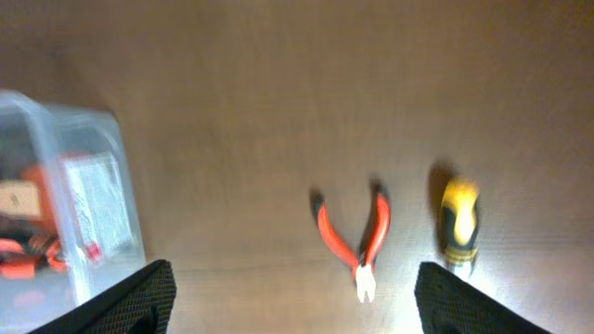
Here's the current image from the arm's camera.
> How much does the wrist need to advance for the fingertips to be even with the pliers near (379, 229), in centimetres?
15.8 cm
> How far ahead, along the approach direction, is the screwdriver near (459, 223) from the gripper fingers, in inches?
5.5 in
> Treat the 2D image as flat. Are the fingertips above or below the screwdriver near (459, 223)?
below
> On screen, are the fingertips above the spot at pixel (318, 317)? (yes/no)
yes
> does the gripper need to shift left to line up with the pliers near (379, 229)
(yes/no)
no
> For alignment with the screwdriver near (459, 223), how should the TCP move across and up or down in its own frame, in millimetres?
139 mm to the right, then 78 mm down
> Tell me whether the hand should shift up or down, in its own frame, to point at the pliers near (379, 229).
down
